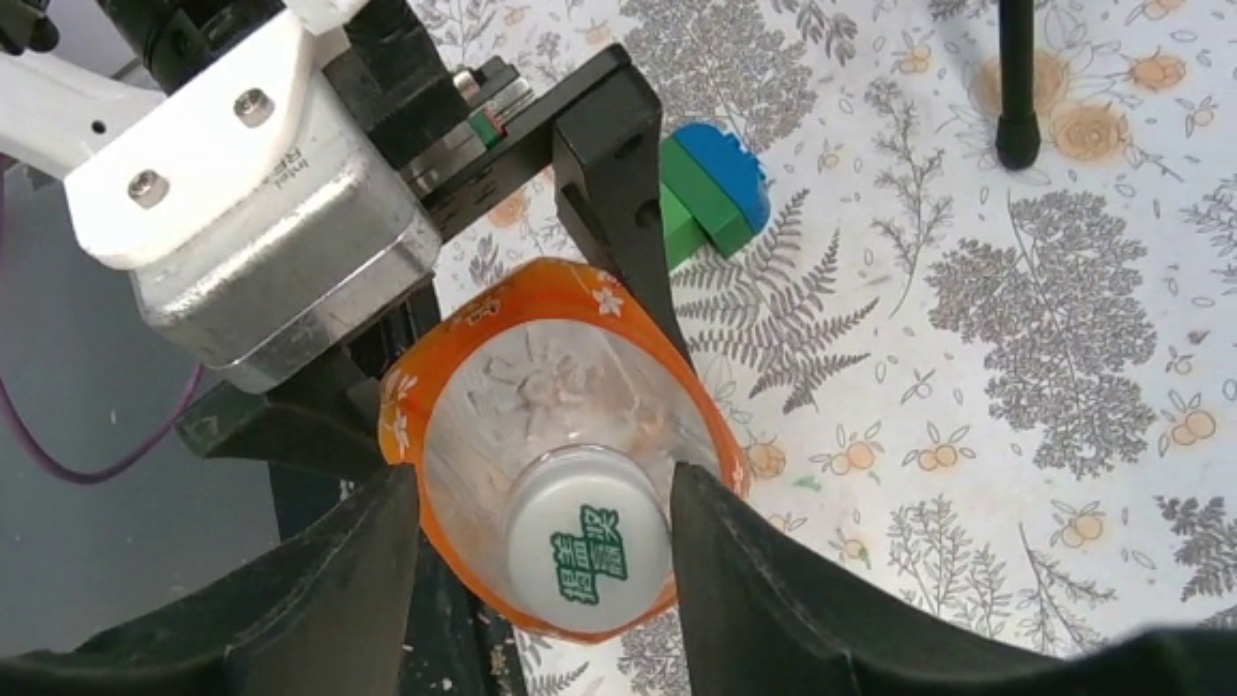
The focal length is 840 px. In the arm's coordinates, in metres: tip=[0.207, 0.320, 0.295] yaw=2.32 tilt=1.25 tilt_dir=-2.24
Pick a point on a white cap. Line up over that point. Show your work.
White cap: pixel (587, 530)
Going straight down, the gripper lands at: (545, 481)
Offset right in the image ≈ 0.007 m
Offset up in the image ≈ -0.009 m
Image right, in the arm's axes = (cos(yaw), sin(yaw)) = (cos(2.32), sin(2.32)) = (-0.681, 0.732)
Image up, in the arm's axes = (-sin(yaw), cos(yaw)) = (-0.732, -0.681)
Move = offset right × image right + offset up × image up = 0.007 × (-0.681, 0.732) + (-0.009) × (-0.732, -0.681) = (0.002, 0.011) m
Goal = tip + move = (0.207, 0.320) + (0.002, 0.011) = (0.209, 0.331) m
Distance to move = √(0.002² + 0.011²) = 0.011 m
Lined up already (within 0.02 m)? 0.011 < 0.02, so yes
